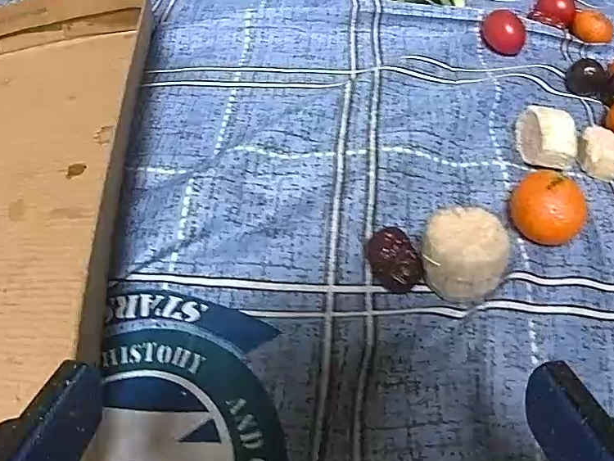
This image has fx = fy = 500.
Input: In a mirror-image copy of the picture, is the dried red date farther left than the orange located at (x=548, y=207)? Format: JSON
Output: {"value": "no"}
Input: Which way should the wrist shift in the image, left or right, to go from hovering above the orange located at (x=548, y=207) to hovering above the dried red date? Format: JSON
Output: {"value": "left"}
Input: If you stood opposite the camera facing the lens, which side is the pale cut chunk on, right or left? Format: JSON
Output: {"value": "left"}
